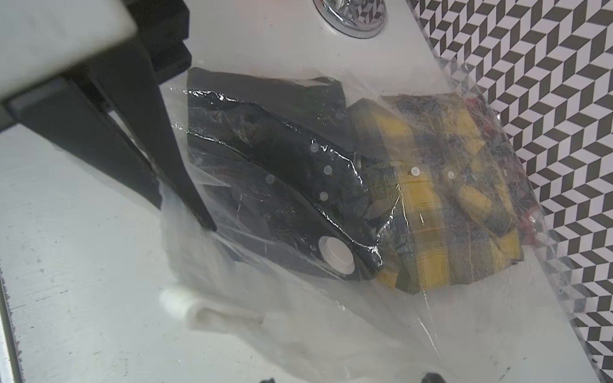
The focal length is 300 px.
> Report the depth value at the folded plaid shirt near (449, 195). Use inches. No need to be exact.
16
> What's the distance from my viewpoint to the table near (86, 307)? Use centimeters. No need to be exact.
30
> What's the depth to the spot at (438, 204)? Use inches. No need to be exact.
16
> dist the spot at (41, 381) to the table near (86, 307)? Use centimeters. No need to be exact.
6
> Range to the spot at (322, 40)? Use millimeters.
559
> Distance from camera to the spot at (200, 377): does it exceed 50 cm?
Nope.
